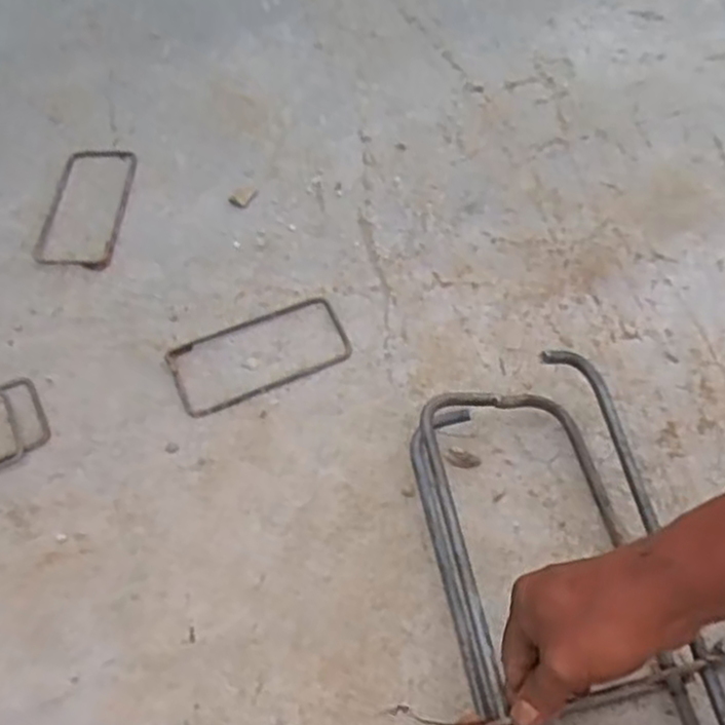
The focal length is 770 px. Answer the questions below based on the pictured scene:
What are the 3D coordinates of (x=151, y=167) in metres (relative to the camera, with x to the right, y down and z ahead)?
(-0.213, -0.196, 0.778)

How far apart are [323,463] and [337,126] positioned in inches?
14.98

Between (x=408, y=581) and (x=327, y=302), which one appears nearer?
(x=408, y=581)

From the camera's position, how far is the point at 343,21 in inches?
35.80

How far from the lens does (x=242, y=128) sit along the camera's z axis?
806mm

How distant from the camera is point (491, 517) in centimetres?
57.8

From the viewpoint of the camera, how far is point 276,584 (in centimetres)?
55.4

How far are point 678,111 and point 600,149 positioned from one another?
10.8 centimetres

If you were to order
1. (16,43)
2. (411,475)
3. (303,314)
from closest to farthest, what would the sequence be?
(411,475)
(303,314)
(16,43)

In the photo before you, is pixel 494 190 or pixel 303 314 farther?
pixel 494 190

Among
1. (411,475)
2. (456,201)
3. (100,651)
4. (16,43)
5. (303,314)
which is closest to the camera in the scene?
(100,651)

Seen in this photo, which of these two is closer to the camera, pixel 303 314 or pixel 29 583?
pixel 29 583

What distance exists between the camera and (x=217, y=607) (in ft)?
1.79

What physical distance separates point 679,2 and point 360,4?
0.38m

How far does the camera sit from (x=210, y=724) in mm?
505

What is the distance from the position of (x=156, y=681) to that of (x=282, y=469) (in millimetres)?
171

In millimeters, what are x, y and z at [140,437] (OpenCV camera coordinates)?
(-177, 60, 614)

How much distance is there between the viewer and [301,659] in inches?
20.68

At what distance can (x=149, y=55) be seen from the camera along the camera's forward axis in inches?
35.11

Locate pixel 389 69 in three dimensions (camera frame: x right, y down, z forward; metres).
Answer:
(0.030, -0.327, 0.861)

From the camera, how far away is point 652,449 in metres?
0.61

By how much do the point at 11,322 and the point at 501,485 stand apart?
1.455ft

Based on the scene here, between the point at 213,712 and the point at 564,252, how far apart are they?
48.8 centimetres
